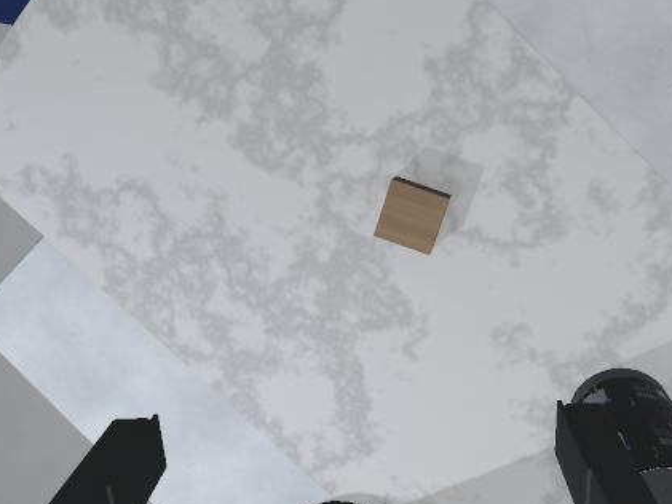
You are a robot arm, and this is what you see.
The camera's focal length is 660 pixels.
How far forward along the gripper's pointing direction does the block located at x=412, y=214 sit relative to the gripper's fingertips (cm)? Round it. Close to 28 cm.
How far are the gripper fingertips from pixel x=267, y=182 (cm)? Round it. The fingertips are 33 cm from pixel x=267, y=182.
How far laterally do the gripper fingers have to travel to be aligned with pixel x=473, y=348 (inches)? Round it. I'd say 2 in right.
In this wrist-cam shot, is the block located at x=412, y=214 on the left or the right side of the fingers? Right, as far as I can tell.
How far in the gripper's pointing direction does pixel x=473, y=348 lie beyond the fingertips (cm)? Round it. Something like 29 cm.
